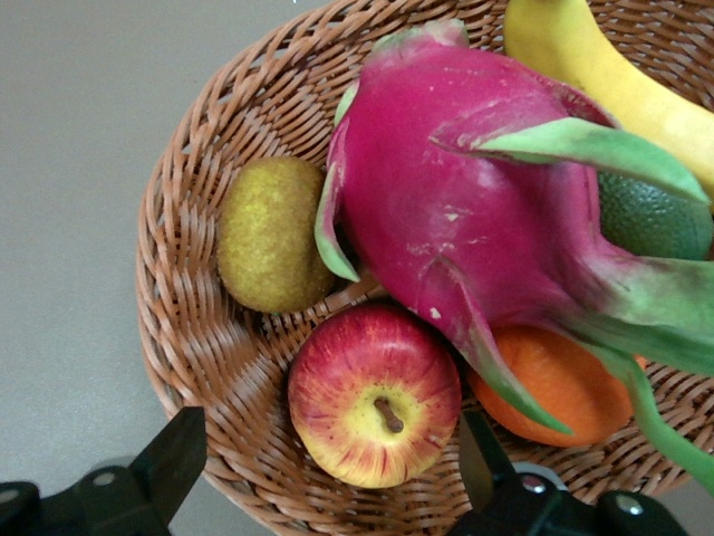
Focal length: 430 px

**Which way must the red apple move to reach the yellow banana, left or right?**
right

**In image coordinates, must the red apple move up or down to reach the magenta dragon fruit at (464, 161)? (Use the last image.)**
up

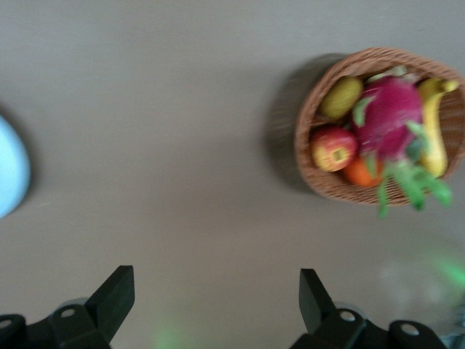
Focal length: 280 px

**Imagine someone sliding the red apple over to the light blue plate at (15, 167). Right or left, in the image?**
left

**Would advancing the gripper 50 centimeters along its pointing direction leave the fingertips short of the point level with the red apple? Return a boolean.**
False

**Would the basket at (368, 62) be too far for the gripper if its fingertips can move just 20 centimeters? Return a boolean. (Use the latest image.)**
True

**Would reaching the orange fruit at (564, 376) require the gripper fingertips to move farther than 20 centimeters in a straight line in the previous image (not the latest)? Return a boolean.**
False

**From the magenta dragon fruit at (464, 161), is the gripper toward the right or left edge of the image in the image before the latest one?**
left

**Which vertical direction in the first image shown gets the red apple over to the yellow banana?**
up

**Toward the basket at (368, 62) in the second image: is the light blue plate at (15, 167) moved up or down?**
up

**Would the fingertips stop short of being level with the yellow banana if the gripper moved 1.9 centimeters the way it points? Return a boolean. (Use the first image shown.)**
True

